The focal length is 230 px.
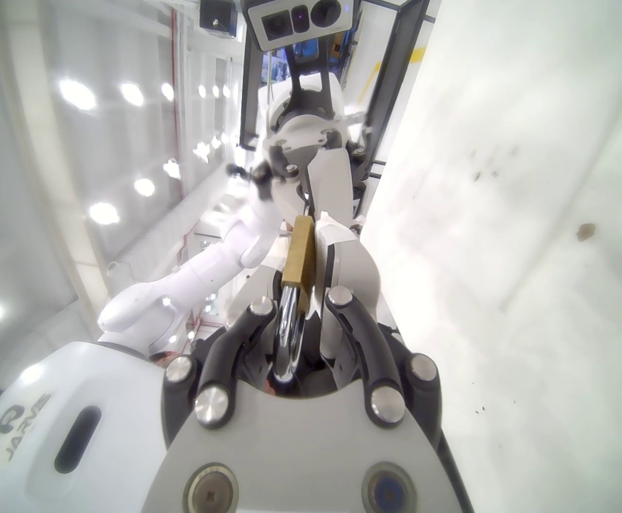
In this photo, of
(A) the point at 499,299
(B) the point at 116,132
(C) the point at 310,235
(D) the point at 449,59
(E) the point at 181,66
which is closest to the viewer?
(C) the point at 310,235

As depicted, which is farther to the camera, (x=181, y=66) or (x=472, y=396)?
(x=181, y=66)

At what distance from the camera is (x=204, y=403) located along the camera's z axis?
0.184 feet

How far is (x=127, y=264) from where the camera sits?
3932mm

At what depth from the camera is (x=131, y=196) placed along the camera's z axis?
3.97m

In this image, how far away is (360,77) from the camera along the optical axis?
3445mm

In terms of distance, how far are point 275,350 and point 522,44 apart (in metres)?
0.36

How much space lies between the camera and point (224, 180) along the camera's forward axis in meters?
5.85

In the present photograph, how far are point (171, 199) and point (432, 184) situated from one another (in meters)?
5.67

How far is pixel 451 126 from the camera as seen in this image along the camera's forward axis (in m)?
0.32

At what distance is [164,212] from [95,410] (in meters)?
5.48

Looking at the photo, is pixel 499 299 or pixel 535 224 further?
pixel 499 299

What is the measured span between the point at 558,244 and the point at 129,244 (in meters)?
5.29

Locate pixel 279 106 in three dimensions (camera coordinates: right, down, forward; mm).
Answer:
(-28, -137, 228)

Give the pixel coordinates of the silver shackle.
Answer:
(286, 331)

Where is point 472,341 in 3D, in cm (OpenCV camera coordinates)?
(17.3, 10.2, 23.8)

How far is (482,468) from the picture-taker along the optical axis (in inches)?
7.59

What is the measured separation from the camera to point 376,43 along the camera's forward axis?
3044mm
